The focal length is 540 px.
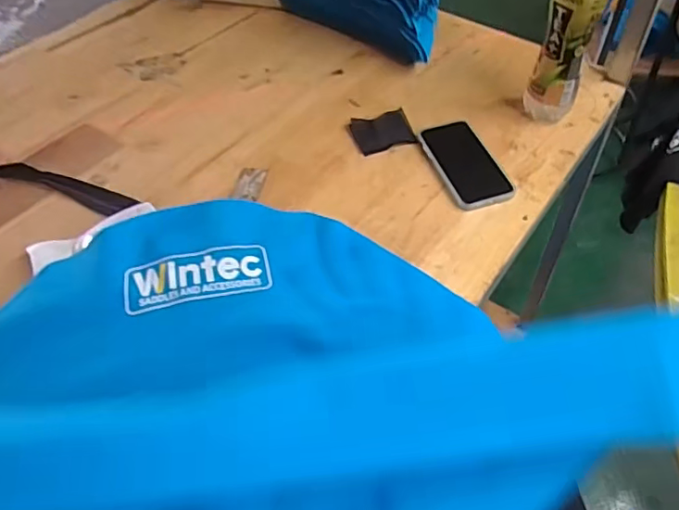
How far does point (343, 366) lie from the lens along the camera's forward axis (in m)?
0.452

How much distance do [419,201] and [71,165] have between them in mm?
420

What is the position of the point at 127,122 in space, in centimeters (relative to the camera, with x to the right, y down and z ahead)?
(-27.6, -17.3, 73.8)

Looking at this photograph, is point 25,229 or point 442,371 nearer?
point 442,371

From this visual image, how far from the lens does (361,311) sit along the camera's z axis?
48.0 centimetres

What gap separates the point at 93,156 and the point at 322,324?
0.403m

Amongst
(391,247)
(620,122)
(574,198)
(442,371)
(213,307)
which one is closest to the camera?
(442,371)

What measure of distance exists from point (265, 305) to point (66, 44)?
63.8 cm

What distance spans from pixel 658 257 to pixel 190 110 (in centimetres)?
68.2

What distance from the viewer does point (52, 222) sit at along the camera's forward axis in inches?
25.16

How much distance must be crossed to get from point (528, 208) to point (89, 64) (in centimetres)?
65.9

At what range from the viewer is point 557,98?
0.671 m

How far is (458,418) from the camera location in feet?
1.335

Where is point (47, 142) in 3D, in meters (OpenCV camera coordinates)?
(-0.366, -0.142, 0.720)

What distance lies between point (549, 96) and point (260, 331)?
474 mm

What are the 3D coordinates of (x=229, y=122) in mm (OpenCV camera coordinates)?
(-146, -176, 742)

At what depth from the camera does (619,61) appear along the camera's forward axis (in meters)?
0.747

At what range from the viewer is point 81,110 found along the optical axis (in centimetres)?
76.4

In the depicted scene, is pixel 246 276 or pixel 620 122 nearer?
pixel 246 276

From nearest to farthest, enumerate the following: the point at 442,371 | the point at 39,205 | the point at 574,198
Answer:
the point at 442,371, the point at 39,205, the point at 574,198

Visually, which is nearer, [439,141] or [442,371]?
[442,371]

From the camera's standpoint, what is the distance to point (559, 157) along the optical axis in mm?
673

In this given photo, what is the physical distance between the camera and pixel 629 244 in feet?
5.088
